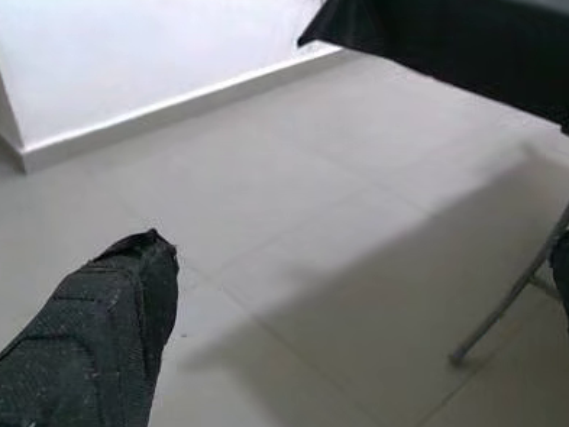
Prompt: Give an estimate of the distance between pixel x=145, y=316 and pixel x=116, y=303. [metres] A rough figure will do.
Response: 0.01 metres.

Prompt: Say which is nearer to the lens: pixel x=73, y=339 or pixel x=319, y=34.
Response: Pixel x=73, y=339.

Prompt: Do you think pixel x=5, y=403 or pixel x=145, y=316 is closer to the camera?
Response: Pixel x=5, y=403.

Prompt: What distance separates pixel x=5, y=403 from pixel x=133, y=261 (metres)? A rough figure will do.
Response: 0.03 metres.

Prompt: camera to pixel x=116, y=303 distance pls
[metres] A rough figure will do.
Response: 0.08 metres.

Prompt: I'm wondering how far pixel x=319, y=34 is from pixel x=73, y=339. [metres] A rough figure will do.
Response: 0.69 metres.

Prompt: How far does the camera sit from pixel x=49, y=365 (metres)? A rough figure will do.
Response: 0.07 metres.

